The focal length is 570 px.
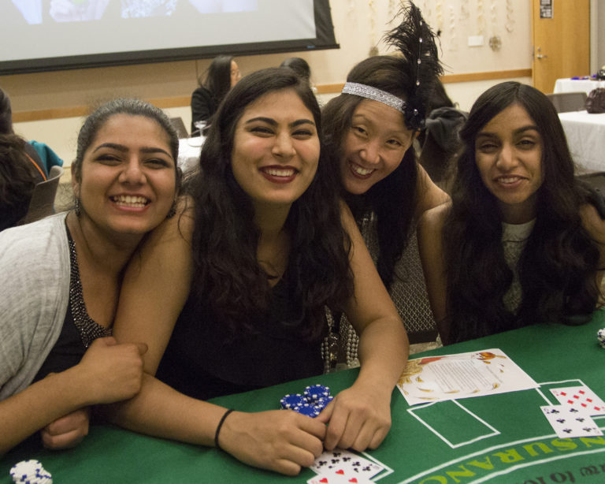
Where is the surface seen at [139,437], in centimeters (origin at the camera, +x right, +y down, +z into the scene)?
(-34, 41, 120)

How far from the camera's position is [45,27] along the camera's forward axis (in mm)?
6137

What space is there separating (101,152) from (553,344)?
1246 mm

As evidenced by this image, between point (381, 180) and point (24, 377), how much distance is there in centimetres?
139

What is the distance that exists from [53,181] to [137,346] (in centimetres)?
153

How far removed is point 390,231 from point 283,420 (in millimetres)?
1196

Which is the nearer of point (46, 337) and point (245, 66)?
point (46, 337)

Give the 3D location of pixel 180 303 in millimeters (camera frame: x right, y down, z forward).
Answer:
(-310, 155, 1455)

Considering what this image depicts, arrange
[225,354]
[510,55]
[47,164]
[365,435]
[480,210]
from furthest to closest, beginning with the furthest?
[510,55] → [47,164] → [480,210] → [225,354] → [365,435]

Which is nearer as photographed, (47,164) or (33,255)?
(33,255)

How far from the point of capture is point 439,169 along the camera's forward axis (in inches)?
148

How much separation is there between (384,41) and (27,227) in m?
1.33

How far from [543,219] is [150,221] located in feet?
4.01

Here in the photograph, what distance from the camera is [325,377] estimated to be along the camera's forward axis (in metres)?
1.42

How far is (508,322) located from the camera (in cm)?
185

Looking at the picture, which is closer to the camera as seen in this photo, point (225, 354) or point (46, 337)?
point (46, 337)

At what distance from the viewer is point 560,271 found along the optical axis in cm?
175

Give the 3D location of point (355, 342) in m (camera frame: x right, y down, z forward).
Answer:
(0.20, 0.38, 2.18)

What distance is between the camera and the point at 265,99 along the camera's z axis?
150cm

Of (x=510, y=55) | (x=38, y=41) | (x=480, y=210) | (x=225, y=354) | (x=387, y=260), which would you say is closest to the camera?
(x=225, y=354)

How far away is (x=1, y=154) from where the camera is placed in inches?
96.6

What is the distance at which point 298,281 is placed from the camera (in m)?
1.62

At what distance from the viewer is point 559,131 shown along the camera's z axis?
1.76 metres
